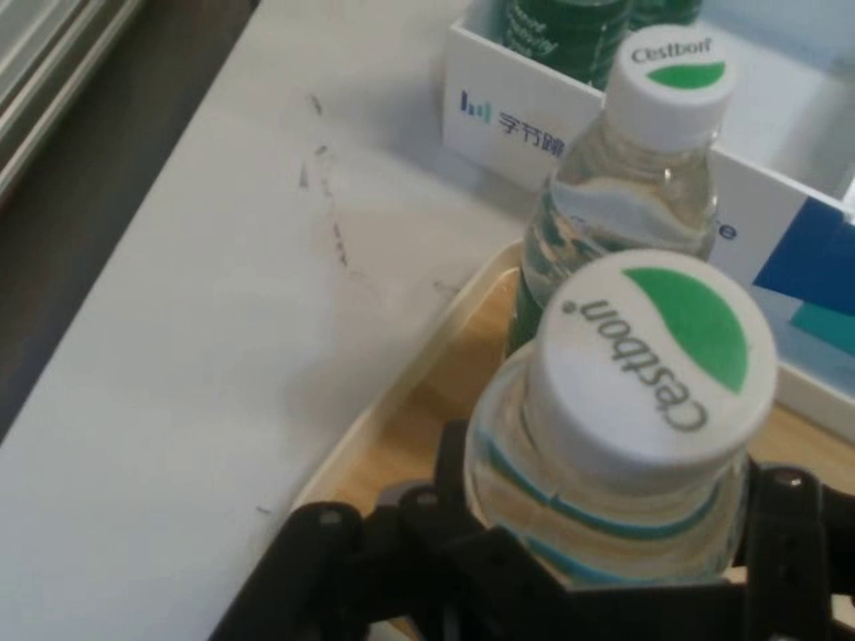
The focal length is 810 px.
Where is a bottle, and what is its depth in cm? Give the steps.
Location: (631, 186)
Edge pixels: (546, 181), (715, 208)
Size in the image = sqrt((715 - 546)^2 + (208 - 181)^2) = 171 px
Real size: about 5.1 cm
Distance = focal length * real size / size in the image = 810 * 5.1 / 171 = 24.2 cm
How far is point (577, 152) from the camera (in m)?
0.24
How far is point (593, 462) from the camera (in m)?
0.12
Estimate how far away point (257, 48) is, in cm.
49.4
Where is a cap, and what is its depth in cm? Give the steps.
Location: (672, 80)
Edge pixels: (649, 149), (689, 27)
Size in the image = sqrt((689 - 649)^2 + (149 - 27)^2) = 128 px
Real size: about 3.5 cm
Distance = focal length * real size / size in the image = 810 * 3.5 / 128 = 22.1 cm
